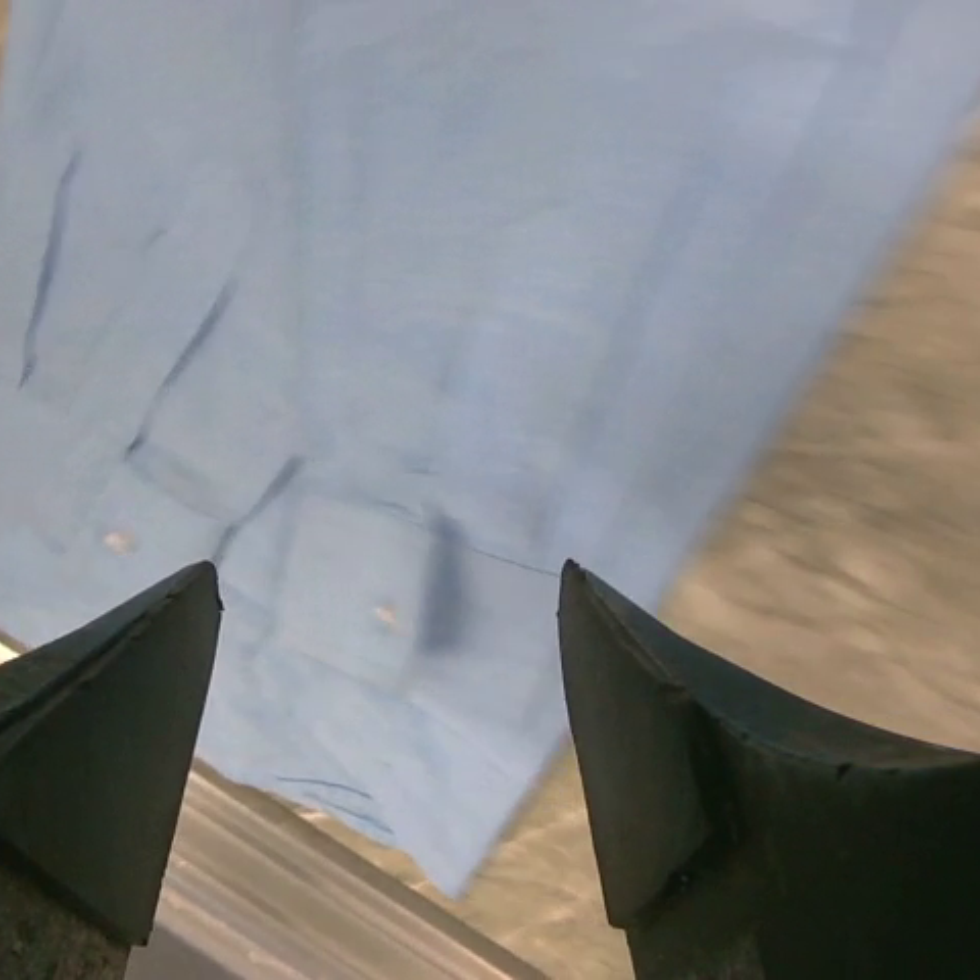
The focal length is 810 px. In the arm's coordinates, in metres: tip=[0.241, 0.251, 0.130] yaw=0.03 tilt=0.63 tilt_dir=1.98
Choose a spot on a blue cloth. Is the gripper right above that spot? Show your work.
Blue cloth: at (384, 307)
Where the gripper would land: (494, 440)
Error right in the image: about -0.036 m
Error up in the image: about 0.041 m
Image right, in the arm's axes = (cos(yaw), sin(yaw)) = (cos(0.03), sin(0.03)) = (1.000, 0.030)
Image up, in the arm's axes = (-sin(yaw), cos(yaw)) = (-0.030, 1.000)
Move = error right * image right + error up * image up = -0.036 * (1.000, 0.030) + 0.041 * (-0.030, 1.000) = (-0.037, 0.040) m
Target = tip + move = (0.241, 0.251) + (-0.037, 0.040) = (0.204, 0.291) m
Distance to move = sqrt((-0.037)^2 + 0.040^2) = 0.054 m
Lined up (within 0.02 m)? 0.054 >= 0.02, so no
